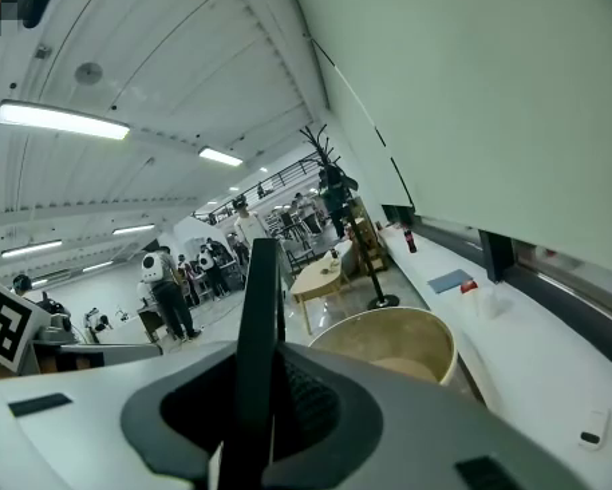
Distance of the point at <387, 259> from the lens?

10 feet

If I'm looking through this camera, how far away is the point at <386, 205>?

11 feet

Which is at less depth: the point at <414, 371> or the point at <261, 255>?

the point at <261, 255>

Give me the depth of the point at <81, 194>.

6 feet

the point at <403, 336> or the point at <220, 202> nearer to camera

the point at <403, 336>

